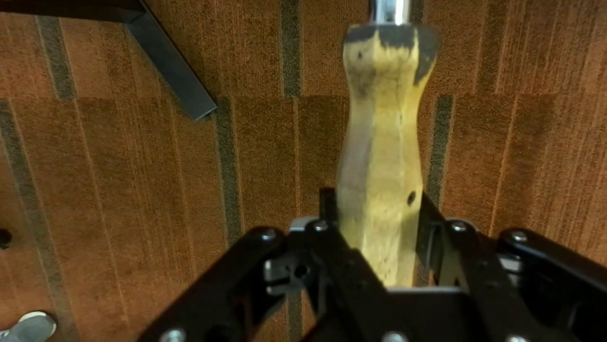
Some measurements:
Input: Along the viewing direction, how far away is the surface at [265, 18]?
Output: about 900 millimeters
Input: Along the viewing direction, how far away is the surface at [165, 224]?
Output: about 1104 millimeters
Input: Along the viewing direction, how far away is the surface at [32, 300]?
Output: about 1202 millimeters
Input: Along the viewing direction, how far away is the surface at [448, 138]?
Output: about 1024 millimeters
Input: Along the viewing direction, how far away is the surface at [13, 153]?
Output: about 1012 millimeters
Input: Along the viewing direction, how far away is the surface at [197, 49]?
Output: about 922 millimeters
Input: I want to know how far the surface at [82, 201] is from the camera.
Output: about 1070 millimeters
